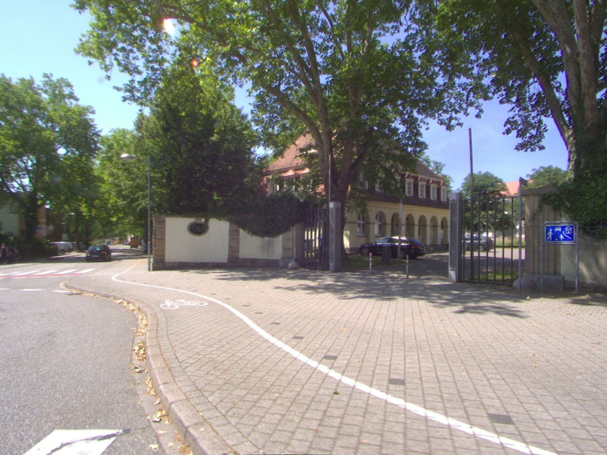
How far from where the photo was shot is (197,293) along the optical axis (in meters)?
10.4

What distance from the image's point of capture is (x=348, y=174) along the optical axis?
20.5 metres

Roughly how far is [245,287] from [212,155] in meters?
12.2

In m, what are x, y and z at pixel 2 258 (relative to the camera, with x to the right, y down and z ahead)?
(-27.24, 2.64, 32.45)

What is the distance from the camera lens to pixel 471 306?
849 cm

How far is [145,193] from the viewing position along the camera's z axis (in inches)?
835

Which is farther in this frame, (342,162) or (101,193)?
(101,193)

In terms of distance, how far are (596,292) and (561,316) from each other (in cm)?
426

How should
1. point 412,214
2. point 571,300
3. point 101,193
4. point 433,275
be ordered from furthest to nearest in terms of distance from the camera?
point 101,193, point 412,214, point 433,275, point 571,300

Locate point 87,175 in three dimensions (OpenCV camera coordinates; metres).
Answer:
(-23.86, -5.50, 40.10)

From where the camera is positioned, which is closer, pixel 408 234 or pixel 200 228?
pixel 200 228

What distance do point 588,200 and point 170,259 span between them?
17284 mm

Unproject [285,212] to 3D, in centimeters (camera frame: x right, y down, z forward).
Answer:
(-87, -70, 1797)

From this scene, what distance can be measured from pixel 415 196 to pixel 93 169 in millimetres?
36799

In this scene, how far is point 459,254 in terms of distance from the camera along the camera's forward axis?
13.0 metres

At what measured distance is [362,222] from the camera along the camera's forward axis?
99.6 ft

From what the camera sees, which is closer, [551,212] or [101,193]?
[551,212]

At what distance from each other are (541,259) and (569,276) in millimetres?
793

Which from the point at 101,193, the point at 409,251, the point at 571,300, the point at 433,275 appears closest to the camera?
the point at 571,300

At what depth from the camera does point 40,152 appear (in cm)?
3625

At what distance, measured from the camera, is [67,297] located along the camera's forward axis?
33.2ft

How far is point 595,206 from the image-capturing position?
1022 cm

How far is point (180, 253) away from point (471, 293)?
14.3m
